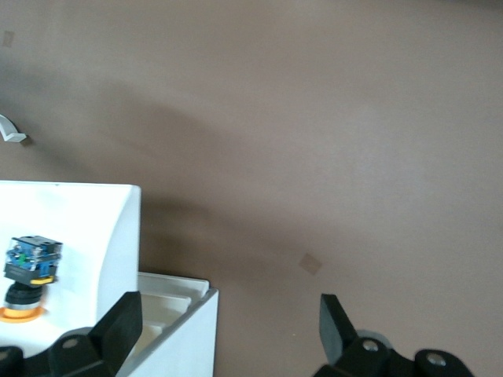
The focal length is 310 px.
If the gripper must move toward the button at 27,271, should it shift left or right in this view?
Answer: left
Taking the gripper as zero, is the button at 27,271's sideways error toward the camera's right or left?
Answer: left
